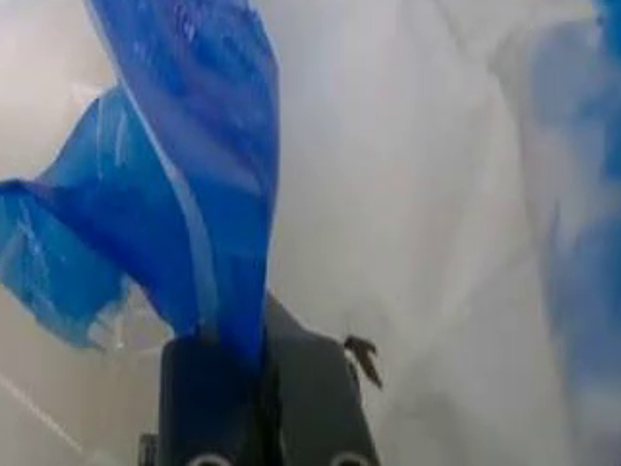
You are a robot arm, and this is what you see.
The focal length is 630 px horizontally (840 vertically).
Q: How far into the scene is point x=304, y=155, counting from the camera?
A: 46.8 cm
Q: Find the distance between point x=28, y=87 and point x=304, y=155.
A: 21.1 cm
Q: Going by depth from the camera, is point x=53, y=126 the nearer one relative to point x=296, y=354? True or false?
A: false
Q: Compare the depth of point x=289, y=424 and point x=28, y=87; which is closer to the camera?
A: point x=289, y=424
